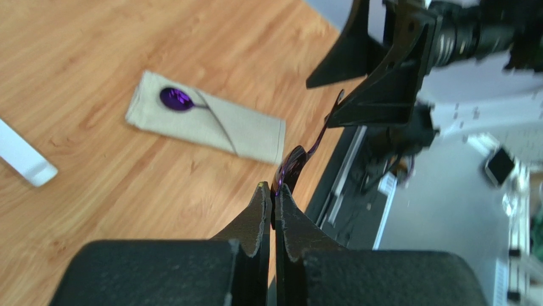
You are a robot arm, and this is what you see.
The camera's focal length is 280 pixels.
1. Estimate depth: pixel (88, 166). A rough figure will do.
roughly 38 centimetres
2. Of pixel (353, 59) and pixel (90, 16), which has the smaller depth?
pixel (353, 59)
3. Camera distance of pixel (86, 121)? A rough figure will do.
roughly 39 centimetres
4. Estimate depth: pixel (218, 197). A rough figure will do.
roughly 44 centimetres
